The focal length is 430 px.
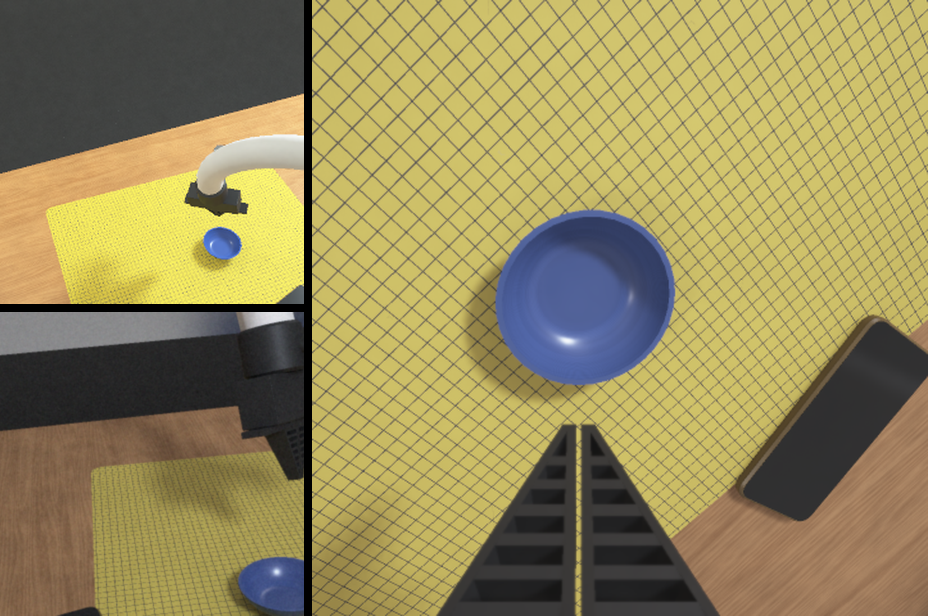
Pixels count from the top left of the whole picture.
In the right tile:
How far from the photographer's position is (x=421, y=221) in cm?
19.4

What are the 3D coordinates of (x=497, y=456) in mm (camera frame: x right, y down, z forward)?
(-72, 87, 245)

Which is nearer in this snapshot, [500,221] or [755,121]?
[500,221]

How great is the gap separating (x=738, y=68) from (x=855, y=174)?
0.092m

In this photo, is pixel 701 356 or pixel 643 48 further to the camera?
pixel 701 356

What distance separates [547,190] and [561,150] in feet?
0.064

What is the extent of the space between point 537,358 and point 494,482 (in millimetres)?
94

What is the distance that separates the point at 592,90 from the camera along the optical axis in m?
0.198

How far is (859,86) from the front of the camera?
23.6 cm

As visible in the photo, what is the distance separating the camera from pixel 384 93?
0.174m

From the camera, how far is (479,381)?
0.746ft

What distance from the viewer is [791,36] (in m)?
0.217

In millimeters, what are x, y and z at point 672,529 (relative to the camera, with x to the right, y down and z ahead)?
(36, 153, 303)

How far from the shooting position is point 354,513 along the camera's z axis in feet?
0.758

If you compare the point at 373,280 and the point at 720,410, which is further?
the point at 720,410

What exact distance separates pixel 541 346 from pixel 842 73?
207 millimetres

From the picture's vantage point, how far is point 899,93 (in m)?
0.244

